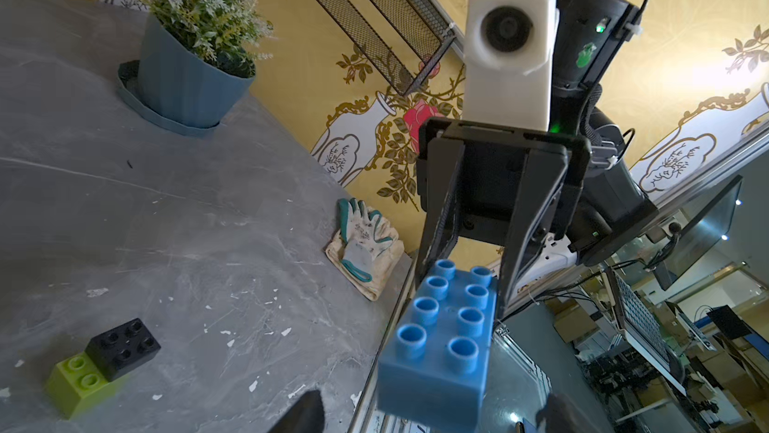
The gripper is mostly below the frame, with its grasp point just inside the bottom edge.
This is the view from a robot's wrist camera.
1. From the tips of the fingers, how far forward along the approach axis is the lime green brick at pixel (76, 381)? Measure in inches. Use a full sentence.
Along where the gripper points, the separation between its tips and the lime green brick at pixel (76, 381) is 3.8 inches.
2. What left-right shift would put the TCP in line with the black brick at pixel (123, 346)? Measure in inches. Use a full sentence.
The lateral move that lines the hand up with the black brick at pixel (123, 346) is 9.5 inches left.
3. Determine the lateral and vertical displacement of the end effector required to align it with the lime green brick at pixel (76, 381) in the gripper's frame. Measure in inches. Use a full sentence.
The alignment correction needed for the lime green brick at pixel (76, 381) in gripper coordinates is 10.3 inches left and 4.2 inches down.
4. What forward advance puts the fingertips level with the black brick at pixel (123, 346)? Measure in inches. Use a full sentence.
For the fingertips to be even with the black brick at pixel (123, 346), the arm must advance 4.7 inches.
